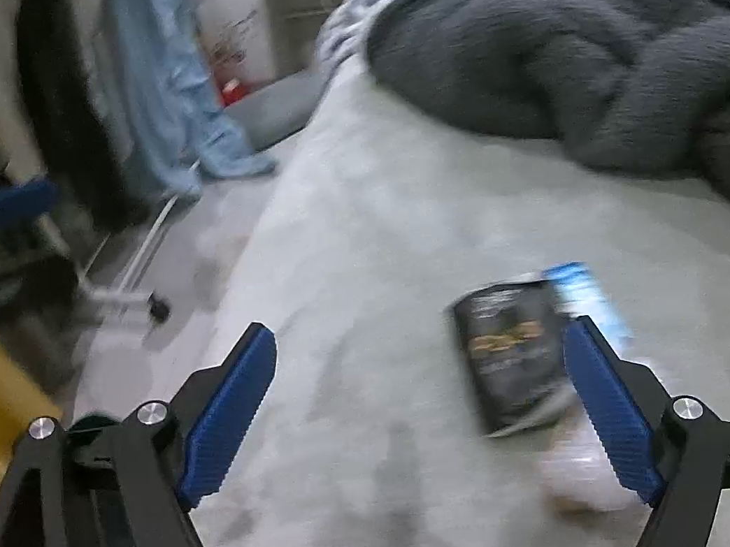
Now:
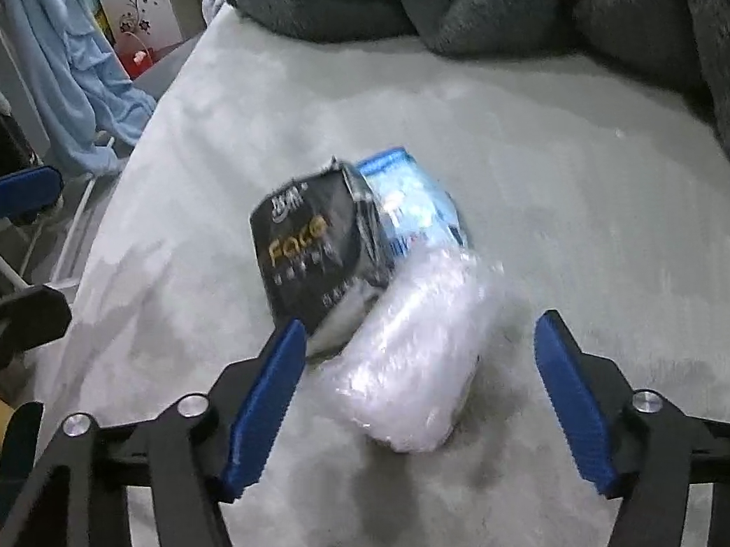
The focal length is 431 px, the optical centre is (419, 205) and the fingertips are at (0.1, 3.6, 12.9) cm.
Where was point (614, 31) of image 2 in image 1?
out of view
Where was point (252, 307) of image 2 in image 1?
[443, 386]
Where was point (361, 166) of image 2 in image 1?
[546, 274]
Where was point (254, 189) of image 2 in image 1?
[431, 275]
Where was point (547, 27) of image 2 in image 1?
[678, 154]
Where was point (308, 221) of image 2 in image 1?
[513, 324]
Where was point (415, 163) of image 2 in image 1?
[592, 279]
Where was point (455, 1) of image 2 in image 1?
[604, 118]
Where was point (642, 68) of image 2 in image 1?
out of view
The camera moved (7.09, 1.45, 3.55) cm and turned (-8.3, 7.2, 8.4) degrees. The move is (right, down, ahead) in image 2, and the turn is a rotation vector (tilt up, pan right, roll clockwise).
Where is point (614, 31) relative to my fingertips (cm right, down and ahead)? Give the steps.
In image 1: out of view, so can't triangulate
Depth by eye ≈ 25.9 cm
Right of the camera ≈ 13.6 cm
Down from the camera ≈ -12.1 cm
Offset = (right, down, depth) - fingertips = (13.6, -12.1, 25.9) - (0.1, 3.6, 12.9) = (13.5, -15.7, 13.0) cm
Would the fingertips close on that exact spot? no
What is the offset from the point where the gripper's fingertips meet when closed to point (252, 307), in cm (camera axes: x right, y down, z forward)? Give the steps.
In image 1: (443, 386)
Lens distortion: too large to triangulate
Depth by eye ≈ 17.5 cm
Right of the camera ≈ -7.3 cm
Down from the camera ≈ 4.4 cm
Offset = (right, down, depth) - fingertips = (-7.3, 4.4, 17.5) - (0.1, 3.6, 12.9) = (-7.4, 0.8, 4.6) cm
Would the fingertips close on that exact spot? no
